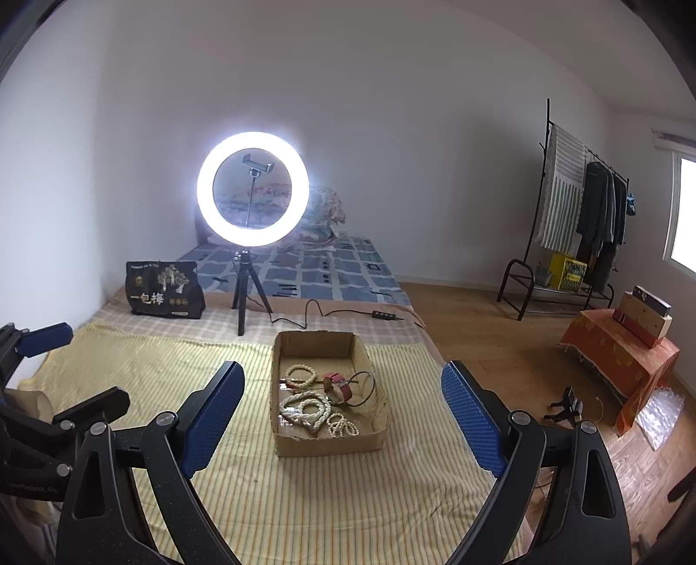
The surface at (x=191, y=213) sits 1165 mm from the camera.
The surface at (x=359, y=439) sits 328 mm from the camera.
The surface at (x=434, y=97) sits 1435 mm from the camera.
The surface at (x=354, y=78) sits 1371 mm from the camera.
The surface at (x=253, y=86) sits 1332 mm from the camera.
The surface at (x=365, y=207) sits 1771 mm from the camera.
